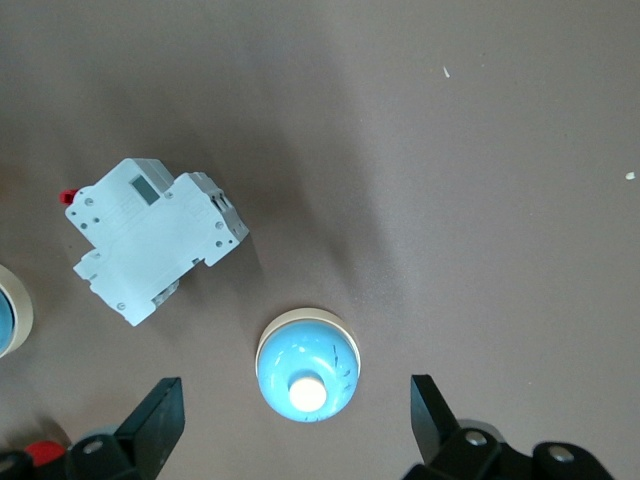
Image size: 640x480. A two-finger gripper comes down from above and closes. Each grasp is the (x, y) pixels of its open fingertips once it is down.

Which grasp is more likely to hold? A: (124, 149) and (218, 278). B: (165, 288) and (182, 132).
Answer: A

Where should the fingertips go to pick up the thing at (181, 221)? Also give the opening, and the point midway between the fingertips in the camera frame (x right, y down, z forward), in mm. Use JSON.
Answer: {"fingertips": [[125, 151], [192, 300]], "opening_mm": 90, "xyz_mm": [-91, -7, 216]}

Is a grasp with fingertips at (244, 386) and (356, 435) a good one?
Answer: No

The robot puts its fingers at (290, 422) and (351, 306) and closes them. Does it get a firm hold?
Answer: Yes

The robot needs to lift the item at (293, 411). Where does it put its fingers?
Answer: [[242, 359], [376, 359]]

